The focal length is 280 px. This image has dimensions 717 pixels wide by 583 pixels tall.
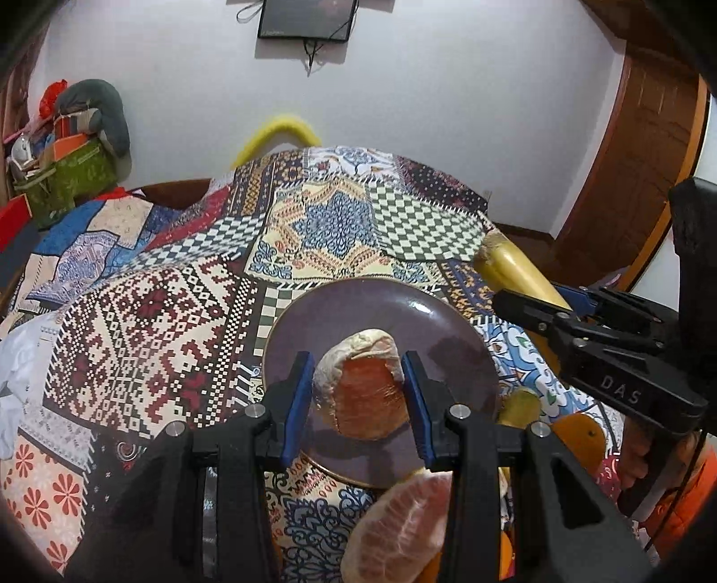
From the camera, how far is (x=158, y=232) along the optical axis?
0.615 m

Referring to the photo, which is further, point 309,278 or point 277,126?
point 277,126

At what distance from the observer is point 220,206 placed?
0.435 m

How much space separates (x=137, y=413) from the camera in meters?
0.136

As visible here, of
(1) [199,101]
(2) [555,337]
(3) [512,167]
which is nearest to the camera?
(2) [555,337]

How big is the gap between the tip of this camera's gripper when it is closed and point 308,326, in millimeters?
106

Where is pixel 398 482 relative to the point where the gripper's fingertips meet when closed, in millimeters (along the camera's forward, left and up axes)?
(1, -23, -78)

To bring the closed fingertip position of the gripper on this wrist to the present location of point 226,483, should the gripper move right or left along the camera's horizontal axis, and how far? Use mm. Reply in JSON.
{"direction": "left", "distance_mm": 30}

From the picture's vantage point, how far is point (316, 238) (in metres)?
0.364

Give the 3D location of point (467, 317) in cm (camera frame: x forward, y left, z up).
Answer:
(28.1, -11.6, -3.0)

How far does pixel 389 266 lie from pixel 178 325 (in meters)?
0.243

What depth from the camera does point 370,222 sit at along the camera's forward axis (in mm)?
400

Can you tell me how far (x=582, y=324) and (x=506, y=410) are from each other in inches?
4.66

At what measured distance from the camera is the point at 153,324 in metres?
0.196

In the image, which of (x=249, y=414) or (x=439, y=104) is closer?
(x=249, y=414)

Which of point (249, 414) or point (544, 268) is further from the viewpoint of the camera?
point (544, 268)

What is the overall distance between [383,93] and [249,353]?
134.6 cm

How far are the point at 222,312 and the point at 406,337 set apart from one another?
0.170 m

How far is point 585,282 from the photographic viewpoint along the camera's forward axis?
59.74 inches

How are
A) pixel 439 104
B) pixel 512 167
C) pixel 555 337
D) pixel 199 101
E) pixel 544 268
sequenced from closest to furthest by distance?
pixel 555 337 → pixel 199 101 → pixel 439 104 → pixel 512 167 → pixel 544 268

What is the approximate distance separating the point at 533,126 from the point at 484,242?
1.790 metres

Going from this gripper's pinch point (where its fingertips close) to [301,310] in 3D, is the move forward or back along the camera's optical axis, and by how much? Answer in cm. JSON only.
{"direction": "forward", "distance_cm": 10.4}

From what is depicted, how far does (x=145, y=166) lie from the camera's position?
1043 mm

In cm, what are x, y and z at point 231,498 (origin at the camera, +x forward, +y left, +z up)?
(4.1, 2.7, -4.5)

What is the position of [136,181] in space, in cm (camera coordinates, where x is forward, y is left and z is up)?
(107.9, 124.9, 60.4)

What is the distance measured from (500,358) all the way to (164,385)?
0.985 ft

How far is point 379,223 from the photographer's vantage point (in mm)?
411
